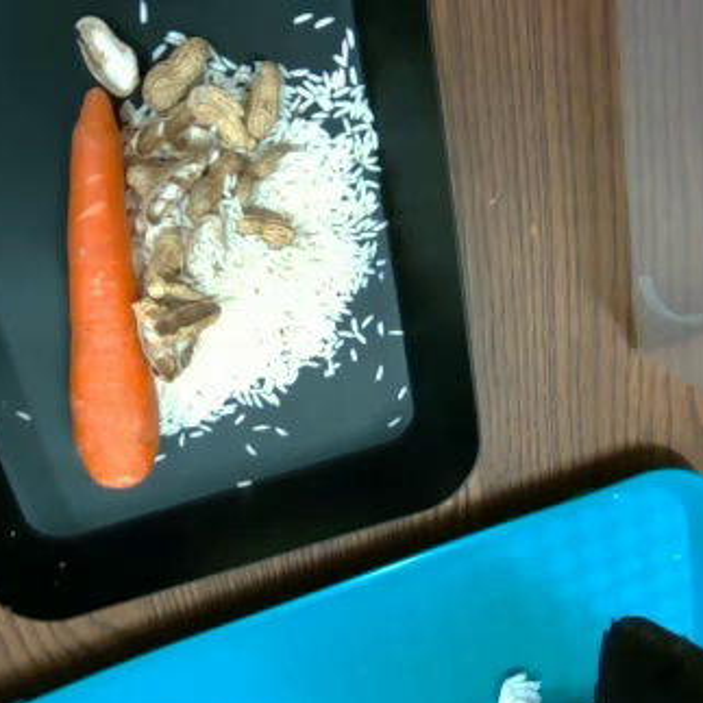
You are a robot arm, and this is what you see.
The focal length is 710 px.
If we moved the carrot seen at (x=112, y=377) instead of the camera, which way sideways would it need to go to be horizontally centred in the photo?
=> Right.
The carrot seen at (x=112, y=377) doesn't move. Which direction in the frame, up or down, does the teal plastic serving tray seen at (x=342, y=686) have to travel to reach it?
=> Up.
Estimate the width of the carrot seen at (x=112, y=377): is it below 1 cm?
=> No.
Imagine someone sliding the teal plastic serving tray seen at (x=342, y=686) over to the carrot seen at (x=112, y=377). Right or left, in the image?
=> Left.
